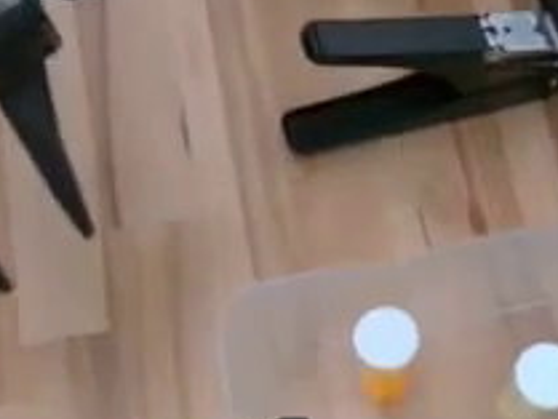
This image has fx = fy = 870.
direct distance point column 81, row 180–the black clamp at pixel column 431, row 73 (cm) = 18.2
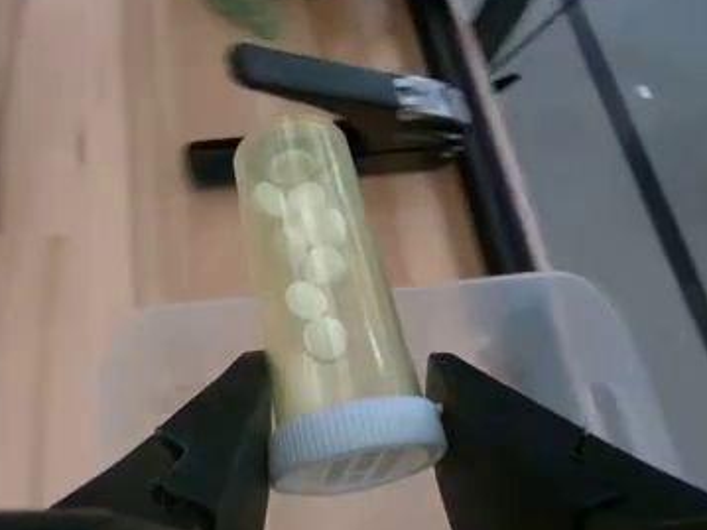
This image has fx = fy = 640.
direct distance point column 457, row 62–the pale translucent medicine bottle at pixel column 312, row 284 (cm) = 31.3
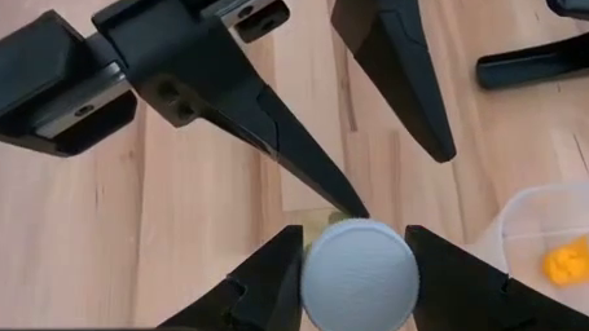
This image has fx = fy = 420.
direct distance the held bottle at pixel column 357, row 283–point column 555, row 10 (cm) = 20.9
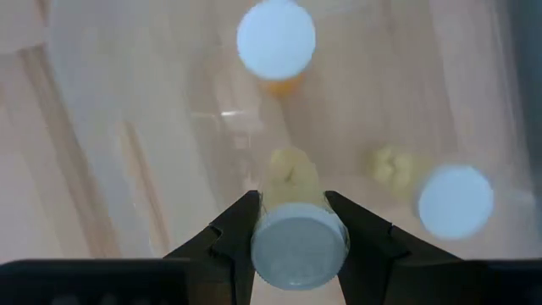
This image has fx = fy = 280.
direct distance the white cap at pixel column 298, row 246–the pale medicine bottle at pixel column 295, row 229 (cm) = 0.5
